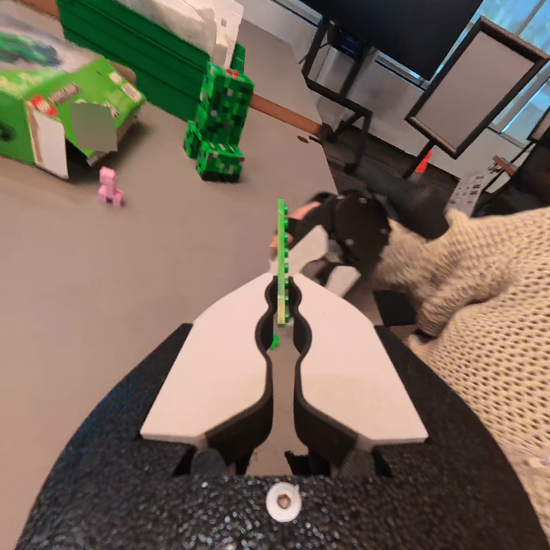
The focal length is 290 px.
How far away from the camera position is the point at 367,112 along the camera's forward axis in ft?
9.70

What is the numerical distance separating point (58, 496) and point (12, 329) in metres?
0.26

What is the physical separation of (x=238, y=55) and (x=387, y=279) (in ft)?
2.05

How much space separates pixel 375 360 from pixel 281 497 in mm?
44

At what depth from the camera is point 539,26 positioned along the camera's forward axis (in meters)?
3.68

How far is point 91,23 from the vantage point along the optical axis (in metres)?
0.56

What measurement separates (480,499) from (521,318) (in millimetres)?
325

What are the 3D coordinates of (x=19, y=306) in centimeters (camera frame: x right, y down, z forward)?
(-21.9, 3.0, 25.6)

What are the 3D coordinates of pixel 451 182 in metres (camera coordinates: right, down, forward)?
(2.675, -1.345, 4.503)

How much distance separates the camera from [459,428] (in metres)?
0.06

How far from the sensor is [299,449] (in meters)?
0.26

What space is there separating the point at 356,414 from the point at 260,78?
111.3 centimetres

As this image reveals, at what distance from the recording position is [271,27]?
3517mm

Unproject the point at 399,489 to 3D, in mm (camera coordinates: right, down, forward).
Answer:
(22, 38, 48)

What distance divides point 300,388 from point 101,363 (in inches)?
9.38

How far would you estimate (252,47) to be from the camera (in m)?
1.26

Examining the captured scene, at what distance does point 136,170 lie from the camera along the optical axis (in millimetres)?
454

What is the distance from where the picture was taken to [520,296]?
0.30 metres
